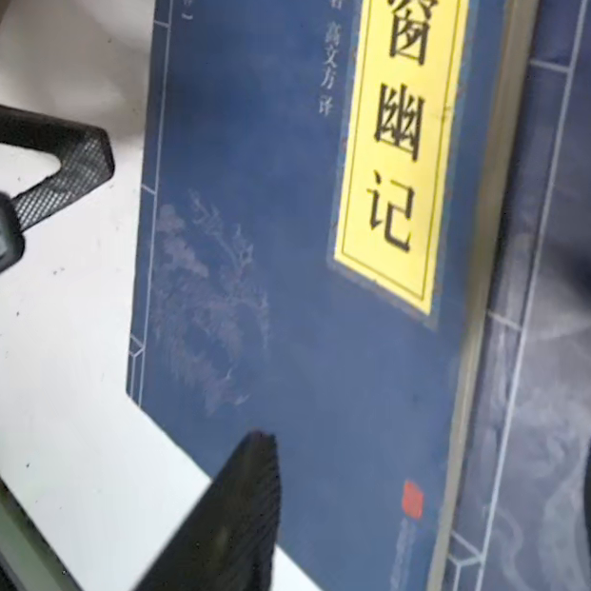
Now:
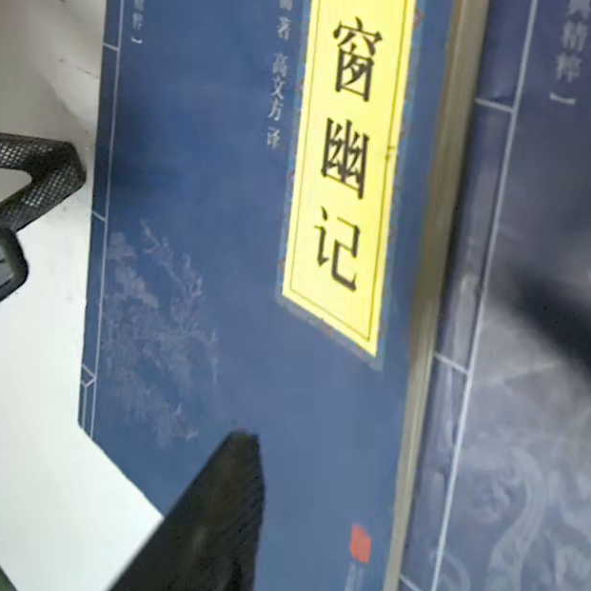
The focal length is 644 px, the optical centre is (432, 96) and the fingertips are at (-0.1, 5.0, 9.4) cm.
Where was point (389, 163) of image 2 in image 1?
[445, 124]
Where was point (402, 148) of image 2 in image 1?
[458, 110]
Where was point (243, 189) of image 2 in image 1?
[294, 157]
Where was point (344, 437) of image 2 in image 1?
[396, 396]
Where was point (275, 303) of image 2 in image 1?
[327, 267]
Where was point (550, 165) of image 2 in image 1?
out of view
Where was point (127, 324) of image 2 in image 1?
[176, 293]
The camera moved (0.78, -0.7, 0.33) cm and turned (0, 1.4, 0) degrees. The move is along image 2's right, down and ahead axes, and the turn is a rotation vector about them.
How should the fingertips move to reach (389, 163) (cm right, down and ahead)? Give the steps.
Match in image 1: (445, 124)
Lens distortion: small
Without the rotation = (445, 124) rotated by (0, -1.4, 0) degrees = (429, 124)
Disparity in x = 429 - 389 = 40 px
Pixels from centre = 429 - 432 = -3 px
Depth = (focal length · move right - pixels from centre · move ahead) / disparity = (644 · 0.78 - (-3) · 0.33) / 40 = (502.32 - (-0.99)) / 40 = 503.31 / 40 = 12.6 cm
Right of the camera = (x - centre x) · depth / focal length = (389 - 432) · 12.6 / 644 = -0.8 cm
Down from the camera = (y - centre y) · depth / focal length = (163 - 96) · 12.6 / 644 = 1.3 cm
From the fingertips = (right, down, depth) - fingertips = (-0.8, 1.3, 12.6) - (-0.1, 5.0, 9.4) = (-0.7, -3.7, 3.2) cm
Is that point where the fingertips would close? no
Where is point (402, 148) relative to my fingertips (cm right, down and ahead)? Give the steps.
Match in image 1: (458, 110)
Lens distortion: small
Without the rotation = (458, 110) rotated by (0, -1.4, 0) degrees = (442, 110)
Disparity in x = 442 - 402 = 40 px
Pixels from centre = 442 - 432 = 10 px
Depth = (focal length · move right - pixels from centre · move ahead) / disparity = (644 · 0.78 - 10 · 0.33) / 40 = (502.32 - 3.3) / 40 = 499.02 / 40 = 12.5 cm
Right of the camera = (x - centre x) · depth / focal length = (402 - 432) · 12.5 / 644 = -0.6 cm
Down from the camera = (y - centre y) · depth / focal length = (148 - 96) · 12.5 / 644 = 1.0 cm
From the fingertips = (right, down, depth) - fingertips = (-0.6, 1.0, 12.5) - (-0.1, 5.0, 9.4) = (-0.5, -4.0, 3.1) cm
Is that point where the fingertips would close? no
